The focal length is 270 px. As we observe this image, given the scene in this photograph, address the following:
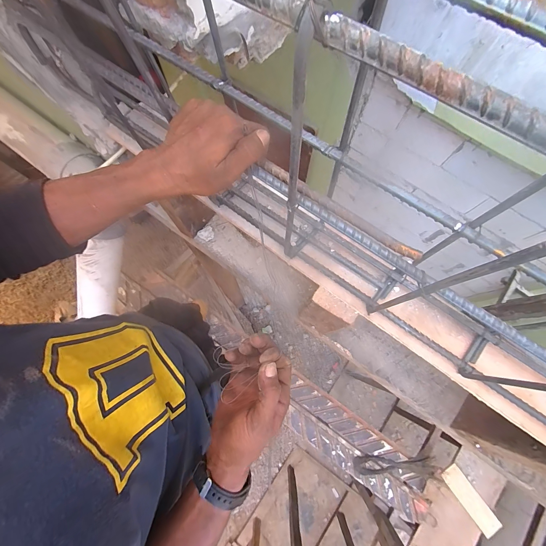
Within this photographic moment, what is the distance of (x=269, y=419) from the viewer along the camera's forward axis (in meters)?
0.268

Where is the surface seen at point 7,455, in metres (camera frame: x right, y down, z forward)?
(-0.163, 0.112, 0.163)

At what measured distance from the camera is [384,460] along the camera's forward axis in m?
1.267

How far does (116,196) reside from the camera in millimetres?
275

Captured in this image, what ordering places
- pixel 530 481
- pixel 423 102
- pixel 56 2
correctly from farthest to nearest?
pixel 423 102 > pixel 530 481 > pixel 56 2

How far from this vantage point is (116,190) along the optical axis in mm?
273

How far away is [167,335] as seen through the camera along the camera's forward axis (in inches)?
17.46

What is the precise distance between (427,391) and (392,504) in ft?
3.476

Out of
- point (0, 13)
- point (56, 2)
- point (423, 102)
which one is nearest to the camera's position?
point (56, 2)

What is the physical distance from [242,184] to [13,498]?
1.467 feet

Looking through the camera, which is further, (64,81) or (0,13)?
(64,81)

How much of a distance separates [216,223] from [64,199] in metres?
0.496

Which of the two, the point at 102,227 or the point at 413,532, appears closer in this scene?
the point at 102,227

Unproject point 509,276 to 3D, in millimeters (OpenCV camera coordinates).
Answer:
(1382, 19, 1549)

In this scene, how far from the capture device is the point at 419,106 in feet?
3.848

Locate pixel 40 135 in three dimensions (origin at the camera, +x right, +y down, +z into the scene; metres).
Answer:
(-0.552, -0.327, 0.631)

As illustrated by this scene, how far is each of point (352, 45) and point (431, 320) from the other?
1.359 feet

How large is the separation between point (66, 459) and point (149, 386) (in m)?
0.124

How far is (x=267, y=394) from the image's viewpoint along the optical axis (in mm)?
271

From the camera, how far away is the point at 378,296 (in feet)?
1.414

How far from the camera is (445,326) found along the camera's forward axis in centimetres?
42.5

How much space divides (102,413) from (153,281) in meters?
1.188

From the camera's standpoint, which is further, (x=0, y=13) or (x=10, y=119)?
(x=10, y=119)
